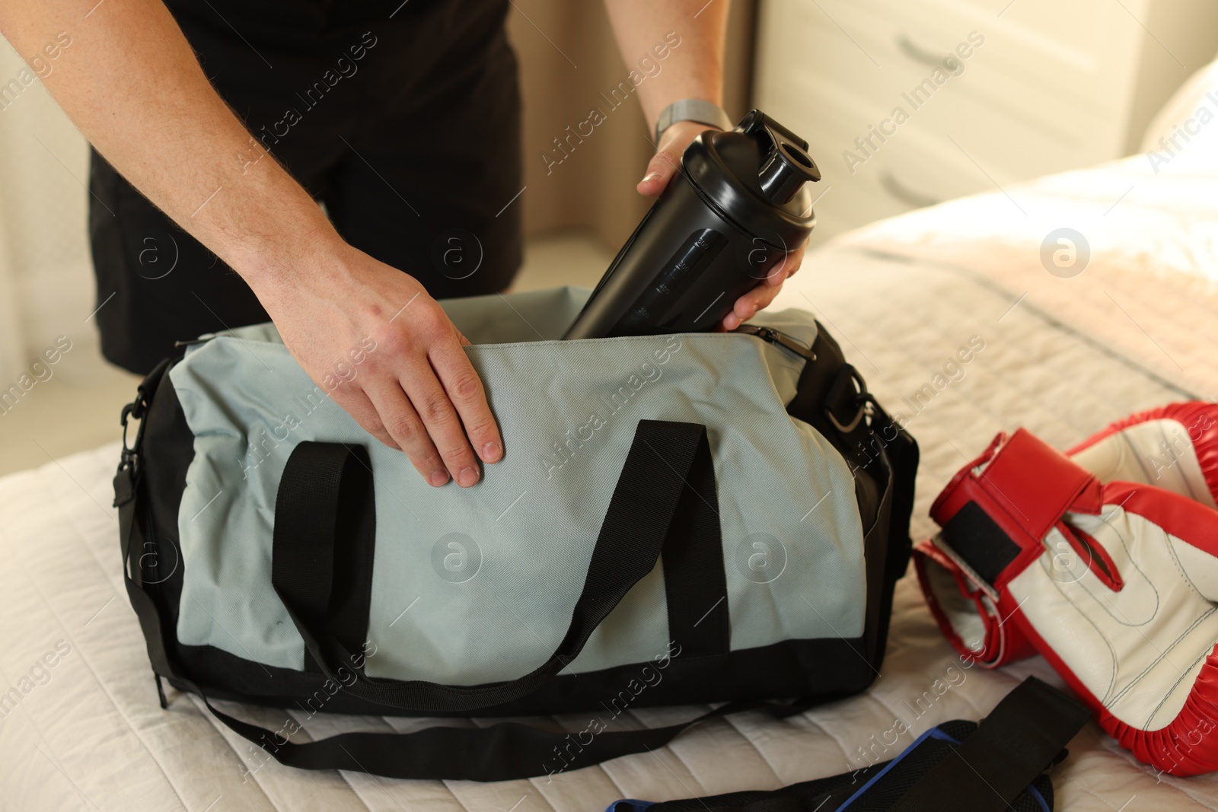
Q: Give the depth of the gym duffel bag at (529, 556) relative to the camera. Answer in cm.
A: 85.7cm
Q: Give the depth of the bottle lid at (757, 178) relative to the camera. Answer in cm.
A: 85.4cm
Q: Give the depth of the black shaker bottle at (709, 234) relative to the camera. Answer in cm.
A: 86.4cm
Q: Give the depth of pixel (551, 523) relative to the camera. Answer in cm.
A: 85.8cm
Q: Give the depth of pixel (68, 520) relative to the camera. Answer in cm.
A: 103.7cm
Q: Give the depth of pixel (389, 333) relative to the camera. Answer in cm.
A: 80.9cm
